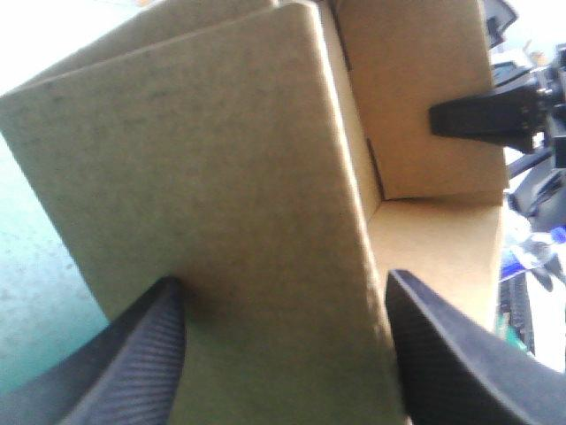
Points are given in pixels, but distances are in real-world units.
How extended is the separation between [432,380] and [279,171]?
2.06 inches

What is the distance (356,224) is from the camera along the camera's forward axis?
93 millimetres

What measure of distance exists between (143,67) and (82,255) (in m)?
0.07

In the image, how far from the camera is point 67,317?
1.038 feet

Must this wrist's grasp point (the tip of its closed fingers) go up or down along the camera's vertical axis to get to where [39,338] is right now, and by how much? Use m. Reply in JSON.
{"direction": "down", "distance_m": 0.068}

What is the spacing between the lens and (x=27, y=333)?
294mm

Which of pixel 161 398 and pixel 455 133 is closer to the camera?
pixel 161 398

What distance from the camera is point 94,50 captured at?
0.348ft

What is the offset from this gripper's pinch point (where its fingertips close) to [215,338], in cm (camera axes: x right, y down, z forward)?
(-2.0, 1.1, 0.5)

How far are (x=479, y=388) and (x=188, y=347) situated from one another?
87mm

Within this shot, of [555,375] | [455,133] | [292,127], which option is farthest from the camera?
[455,133]

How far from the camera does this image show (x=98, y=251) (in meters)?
0.13

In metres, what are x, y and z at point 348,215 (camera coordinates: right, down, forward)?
(0.015, 0.005, 0.092)

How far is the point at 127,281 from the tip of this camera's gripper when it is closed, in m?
0.05

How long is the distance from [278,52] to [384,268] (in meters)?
0.23

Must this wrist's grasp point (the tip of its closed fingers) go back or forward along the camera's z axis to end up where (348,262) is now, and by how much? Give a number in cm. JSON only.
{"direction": "back", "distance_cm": 2.3}

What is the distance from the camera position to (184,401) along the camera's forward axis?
14.3cm

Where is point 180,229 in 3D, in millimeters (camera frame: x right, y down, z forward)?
(-26, 10, 113)

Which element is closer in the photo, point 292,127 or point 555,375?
point 555,375

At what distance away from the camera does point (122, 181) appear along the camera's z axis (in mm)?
114

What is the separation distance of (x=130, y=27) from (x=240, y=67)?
0.03 metres

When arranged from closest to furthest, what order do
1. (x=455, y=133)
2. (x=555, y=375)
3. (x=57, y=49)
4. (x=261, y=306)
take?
(x=555, y=375) < (x=261, y=306) < (x=455, y=133) < (x=57, y=49)

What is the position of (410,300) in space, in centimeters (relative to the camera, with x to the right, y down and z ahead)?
(2.9, 2.5, 9.8)

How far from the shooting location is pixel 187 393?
0.463ft

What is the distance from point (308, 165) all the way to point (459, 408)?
0.170 ft

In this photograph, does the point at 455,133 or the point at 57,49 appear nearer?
the point at 455,133

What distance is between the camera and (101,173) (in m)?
0.12
